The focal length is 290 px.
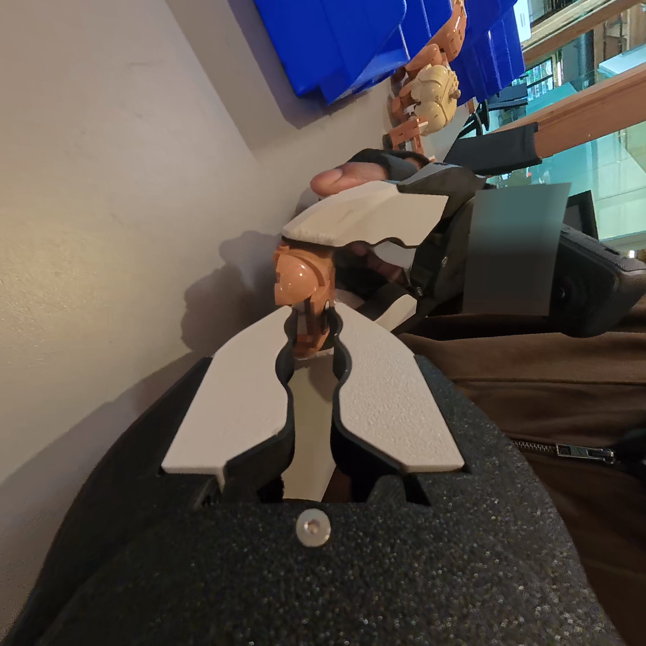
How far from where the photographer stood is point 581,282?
0.500 ft

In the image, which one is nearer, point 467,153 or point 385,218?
point 385,218

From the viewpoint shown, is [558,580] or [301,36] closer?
[558,580]

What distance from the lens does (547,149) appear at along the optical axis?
139.0cm

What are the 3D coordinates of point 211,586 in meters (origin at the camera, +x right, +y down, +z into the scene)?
(-0.017, 0.039, 0.042)

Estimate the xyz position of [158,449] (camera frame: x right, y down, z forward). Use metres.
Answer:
(-0.038, 0.029, 0.065)

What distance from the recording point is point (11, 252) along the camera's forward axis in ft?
0.353

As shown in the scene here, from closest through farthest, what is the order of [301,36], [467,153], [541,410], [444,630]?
[444,630]
[301,36]
[541,410]
[467,153]

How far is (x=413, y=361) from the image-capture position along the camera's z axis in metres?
0.093

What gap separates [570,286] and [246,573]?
19.0 centimetres

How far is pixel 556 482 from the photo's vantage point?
0.234 meters

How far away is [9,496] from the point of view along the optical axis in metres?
0.099

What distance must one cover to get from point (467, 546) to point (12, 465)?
14.7 centimetres

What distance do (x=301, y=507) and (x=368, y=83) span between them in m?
0.361

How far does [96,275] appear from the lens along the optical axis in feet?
0.420

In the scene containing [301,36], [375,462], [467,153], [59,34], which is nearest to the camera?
[375,462]

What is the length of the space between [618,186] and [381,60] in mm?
5157

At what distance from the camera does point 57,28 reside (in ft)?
0.417

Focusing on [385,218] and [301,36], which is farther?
[301,36]

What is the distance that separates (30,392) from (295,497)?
0.169m

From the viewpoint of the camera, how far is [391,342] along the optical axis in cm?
10.1

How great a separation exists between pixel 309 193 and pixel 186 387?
0.735ft

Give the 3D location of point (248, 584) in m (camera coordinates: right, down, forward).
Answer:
(-0.011, 0.039, 0.042)
